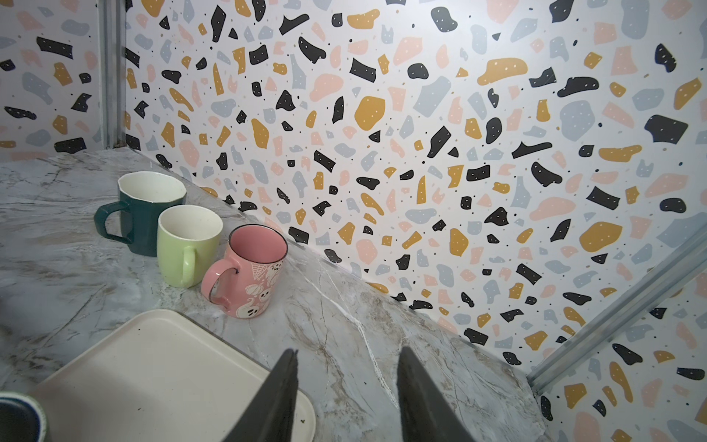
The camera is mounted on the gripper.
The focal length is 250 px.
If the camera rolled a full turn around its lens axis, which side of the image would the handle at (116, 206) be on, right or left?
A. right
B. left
B. left
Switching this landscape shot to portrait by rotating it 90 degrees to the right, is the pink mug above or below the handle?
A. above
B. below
B. below
